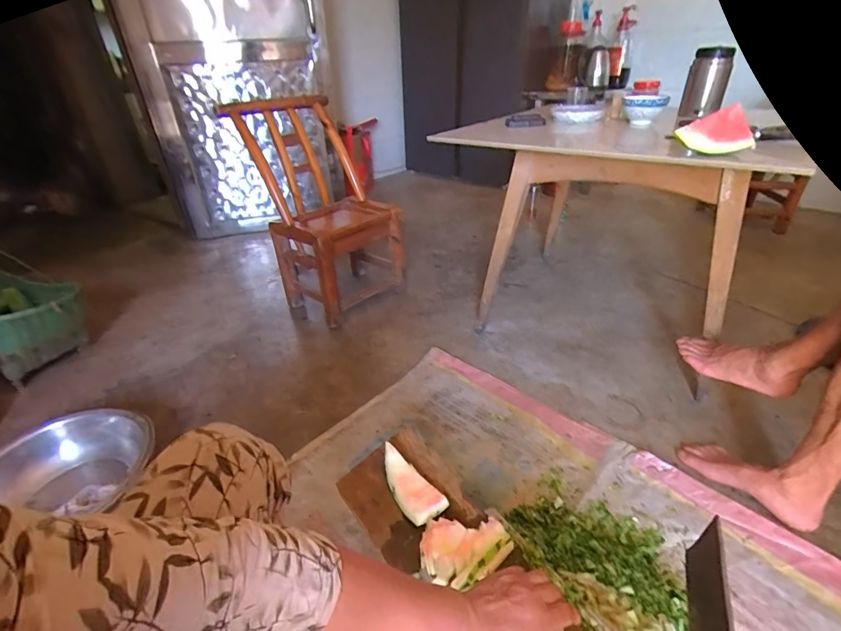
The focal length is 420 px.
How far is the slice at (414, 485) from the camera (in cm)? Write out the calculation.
Edges: (384, 444), (448, 507)
Physical size ≈ 13.4 cm
Size in the image = √((448 − 384)² + (507 − 444)²) = 90 px
Depth = focal length × physical size ÷ size in the image = 420 × 13.4 ÷ 90 = 62.5 cm
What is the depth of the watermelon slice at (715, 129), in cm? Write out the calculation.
Edges: (675, 136), (743, 109)
Physical size ≈ 13.9 cm
Size in the image = √((743 − 675)² + (136 − 109)²) = 73 px
Depth = focal length × physical size ÷ size in the image = 420 × 13.9 ÷ 73 = 80.0 cm
